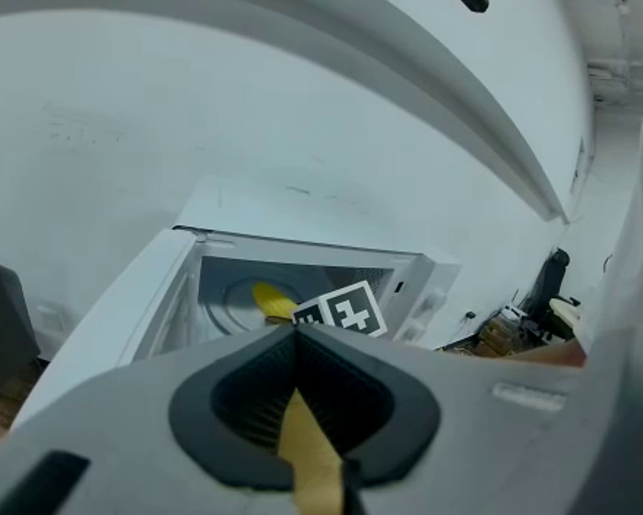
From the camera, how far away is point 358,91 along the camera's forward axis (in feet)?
1.733

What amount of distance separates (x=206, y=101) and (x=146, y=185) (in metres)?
0.260

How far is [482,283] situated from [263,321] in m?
1.604

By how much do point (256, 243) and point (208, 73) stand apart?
47.3 centimetres

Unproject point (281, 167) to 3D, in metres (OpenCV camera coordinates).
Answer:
(-0.105, -0.240, 0.550)

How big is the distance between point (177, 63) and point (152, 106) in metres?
0.120

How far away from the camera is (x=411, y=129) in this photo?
25.73 inches

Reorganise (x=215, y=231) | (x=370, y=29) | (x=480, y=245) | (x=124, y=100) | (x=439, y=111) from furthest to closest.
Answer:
1. (x=480, y=245)
2. (x=439, y=111)
3. (x=370, y=29)
4. (x=124, y=100)
5. (x=215, y=231)

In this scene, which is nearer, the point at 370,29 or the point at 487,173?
the point at 370,29

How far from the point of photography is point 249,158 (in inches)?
19.85

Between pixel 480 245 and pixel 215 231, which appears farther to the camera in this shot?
pixel 480 245

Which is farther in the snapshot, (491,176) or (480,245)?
(480,245)

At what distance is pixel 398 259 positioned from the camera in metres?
0.346

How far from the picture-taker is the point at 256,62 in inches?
15.49

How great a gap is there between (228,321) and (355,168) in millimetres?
543

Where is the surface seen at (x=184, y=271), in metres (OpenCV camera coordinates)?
(-0.112, 0.015, 0.163)

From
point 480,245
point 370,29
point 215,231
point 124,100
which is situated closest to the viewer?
point 215,231

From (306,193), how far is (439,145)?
56.0 cm

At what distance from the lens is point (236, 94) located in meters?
0.415

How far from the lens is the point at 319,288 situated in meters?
0.543

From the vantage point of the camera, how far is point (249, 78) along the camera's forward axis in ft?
1.335

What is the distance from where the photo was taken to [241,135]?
46.9 centimetres

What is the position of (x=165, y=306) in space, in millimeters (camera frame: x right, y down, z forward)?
(-99, 35, 123)
